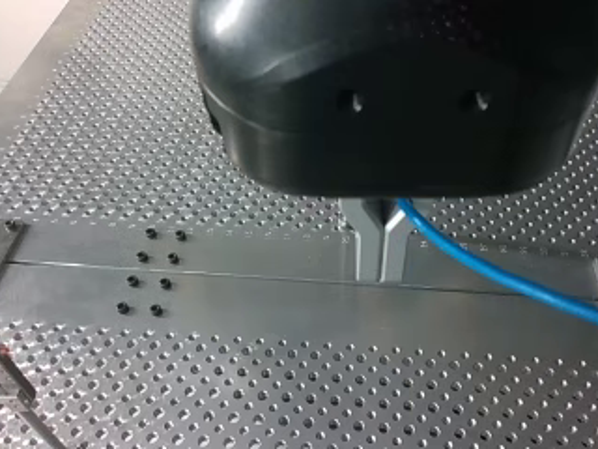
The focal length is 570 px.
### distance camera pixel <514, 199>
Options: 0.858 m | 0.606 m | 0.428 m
0.606 m

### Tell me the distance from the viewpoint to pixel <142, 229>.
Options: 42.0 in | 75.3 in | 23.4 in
23.4 in

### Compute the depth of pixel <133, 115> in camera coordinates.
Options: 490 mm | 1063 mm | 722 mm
722 mm

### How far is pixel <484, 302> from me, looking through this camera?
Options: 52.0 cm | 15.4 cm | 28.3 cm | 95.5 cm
52.0 cm

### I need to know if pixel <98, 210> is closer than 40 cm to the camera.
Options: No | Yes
No

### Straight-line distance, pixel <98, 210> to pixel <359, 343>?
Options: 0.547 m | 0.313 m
0.313 m

